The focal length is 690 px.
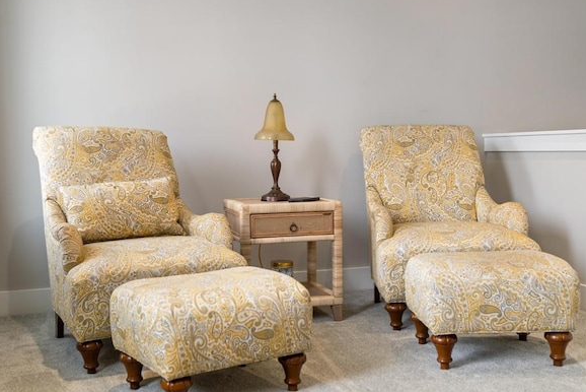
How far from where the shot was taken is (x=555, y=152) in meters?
3.68

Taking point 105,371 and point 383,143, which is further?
point 383,143

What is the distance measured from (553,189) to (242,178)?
5.53 feet

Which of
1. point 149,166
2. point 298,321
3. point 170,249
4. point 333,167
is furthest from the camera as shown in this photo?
point 333,167

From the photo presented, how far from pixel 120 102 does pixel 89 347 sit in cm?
153

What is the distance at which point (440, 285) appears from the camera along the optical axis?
2.58 m

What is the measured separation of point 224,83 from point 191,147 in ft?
1.31

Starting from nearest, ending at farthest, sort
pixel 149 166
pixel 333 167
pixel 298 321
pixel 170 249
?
pixel 298 321 < pixel 170 249 < pixel 149 166 < pixel 333 167

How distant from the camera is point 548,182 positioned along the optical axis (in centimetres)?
374

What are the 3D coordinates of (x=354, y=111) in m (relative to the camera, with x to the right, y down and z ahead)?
(0.36, -0.49, 4.03)

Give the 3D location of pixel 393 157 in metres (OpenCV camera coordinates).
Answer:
(0.54, -0.20, 3.68)

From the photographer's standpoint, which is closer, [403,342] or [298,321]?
[298,321]

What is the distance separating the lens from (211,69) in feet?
12.4

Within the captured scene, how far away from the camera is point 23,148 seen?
353cm

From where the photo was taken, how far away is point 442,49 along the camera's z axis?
4178 millimetres

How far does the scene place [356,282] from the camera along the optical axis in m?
4.07

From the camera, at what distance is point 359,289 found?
4.07 m

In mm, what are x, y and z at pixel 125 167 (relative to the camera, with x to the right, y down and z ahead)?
(-789, -136, 3246)

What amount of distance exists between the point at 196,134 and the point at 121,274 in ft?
4.52

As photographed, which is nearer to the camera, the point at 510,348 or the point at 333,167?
the point at 510,348

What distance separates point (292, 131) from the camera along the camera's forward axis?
12.9 feet

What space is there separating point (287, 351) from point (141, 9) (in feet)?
7.14

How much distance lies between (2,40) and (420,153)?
2.23 metres
